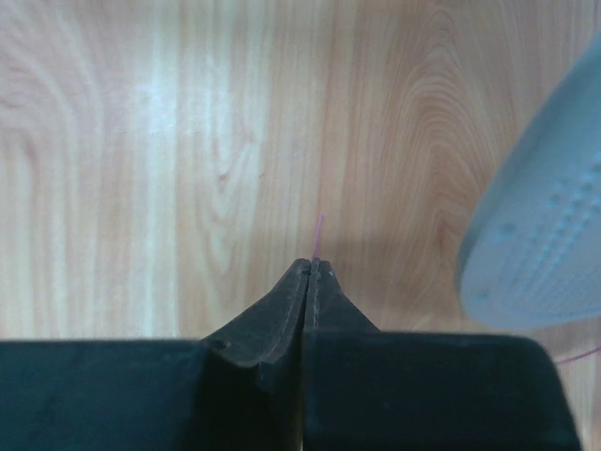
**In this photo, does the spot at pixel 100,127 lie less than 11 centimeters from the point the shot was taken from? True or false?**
False

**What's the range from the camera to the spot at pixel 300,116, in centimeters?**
15.4 centimeters

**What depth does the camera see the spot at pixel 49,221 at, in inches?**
5.6 inches

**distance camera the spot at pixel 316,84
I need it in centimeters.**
15.5 centimeters

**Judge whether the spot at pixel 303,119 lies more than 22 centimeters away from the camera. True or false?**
False

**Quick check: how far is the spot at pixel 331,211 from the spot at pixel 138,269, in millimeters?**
74 millimeters

